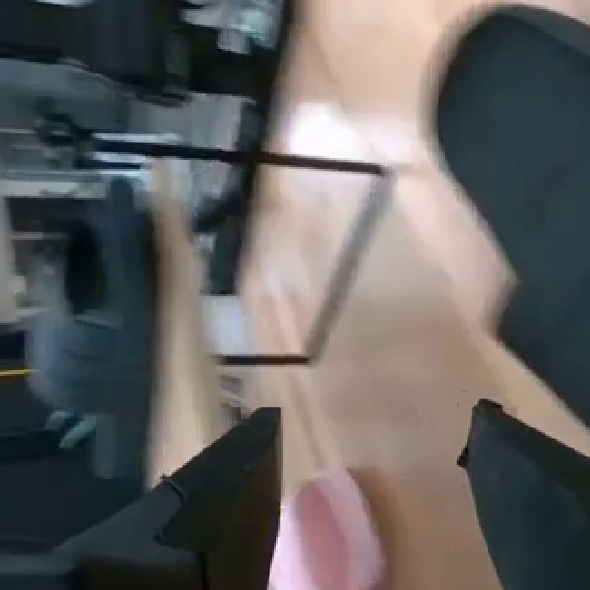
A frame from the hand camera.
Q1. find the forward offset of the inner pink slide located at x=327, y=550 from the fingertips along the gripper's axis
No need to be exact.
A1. Still 24 cm.

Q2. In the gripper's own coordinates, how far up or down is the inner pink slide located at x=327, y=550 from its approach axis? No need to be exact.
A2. It's 24 cm down.

